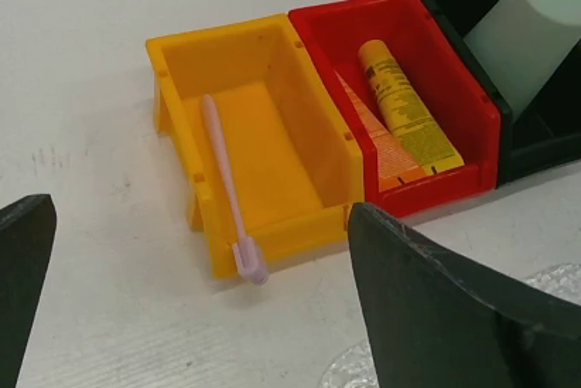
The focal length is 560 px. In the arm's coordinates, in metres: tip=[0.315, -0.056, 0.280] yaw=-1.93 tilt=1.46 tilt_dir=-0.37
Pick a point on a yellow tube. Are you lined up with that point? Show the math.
Yellow tube: at (407, 116)
Going straight down, the gripper lands at: (171, 385)
Offset right in the image ≈ 0.181 m
Offset up in the image ≈ 0.205 m
Image right, in the arm's axes = (cos(yaw), sin(yaw)) = (cos(-1.93), sin(-1.93)) = (-0.352, -0.936)
Image up, in the arm's axes = (-sin(yaw), cos(yaw)) = (0.936, -0.352)
Move = offset right · image right + offset up · image up = 0.181 · (-0.352, -0.936) + 0.205 · (0.936, -0.352) = (0.128, -0.242) m
Target = tip + move = (0.315, -0.056) + (0.128, -0.242) = (0.443, -0.298) m
Length of the move = √(0.128² + (-0.242)²) = 0.274 m
Lined up (within 0.02 m)? 0.274 ≥ 0.02, so no
